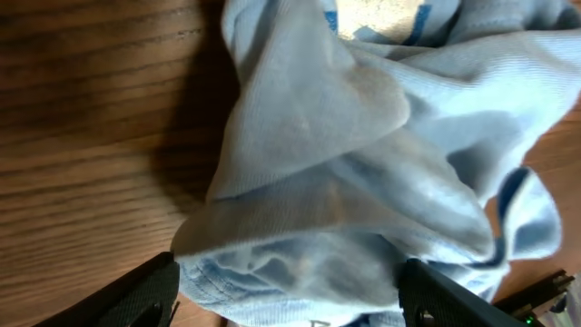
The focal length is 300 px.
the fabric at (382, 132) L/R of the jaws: right
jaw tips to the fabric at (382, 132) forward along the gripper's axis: 0.6 cm
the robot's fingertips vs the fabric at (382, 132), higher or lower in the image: lower
